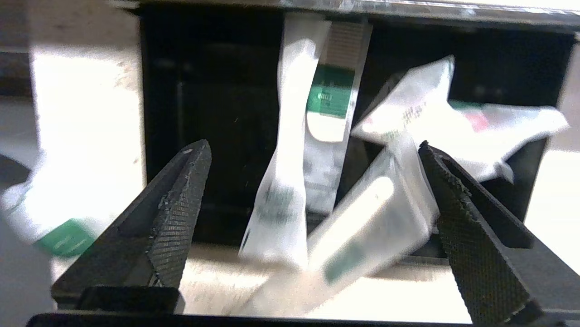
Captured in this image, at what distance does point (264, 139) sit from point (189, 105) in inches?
2.04

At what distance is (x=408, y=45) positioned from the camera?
168 mm

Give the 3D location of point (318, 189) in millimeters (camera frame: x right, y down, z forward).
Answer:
(18, 14, 191)

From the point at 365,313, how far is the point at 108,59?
25.8 cm

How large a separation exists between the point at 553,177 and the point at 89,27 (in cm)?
32.9

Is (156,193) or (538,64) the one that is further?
(538,64)

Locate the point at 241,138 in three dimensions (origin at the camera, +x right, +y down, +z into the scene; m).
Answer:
(-0.031, -0.019, 0.189)

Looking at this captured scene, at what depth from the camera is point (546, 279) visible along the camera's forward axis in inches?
2.52

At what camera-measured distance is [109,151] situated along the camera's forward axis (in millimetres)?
210

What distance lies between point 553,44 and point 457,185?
110 millimetres

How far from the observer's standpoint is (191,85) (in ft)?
0.599

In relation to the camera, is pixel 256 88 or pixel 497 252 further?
pixel 256 88

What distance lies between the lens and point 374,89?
0.177 m

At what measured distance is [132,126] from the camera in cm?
20.7

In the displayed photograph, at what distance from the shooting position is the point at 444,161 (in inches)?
4.07

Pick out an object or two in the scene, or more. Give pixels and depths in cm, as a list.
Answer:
- box (235,133): 18.9 cm

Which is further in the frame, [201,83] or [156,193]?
[201,83]

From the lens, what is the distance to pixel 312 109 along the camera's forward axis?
0.179 metres
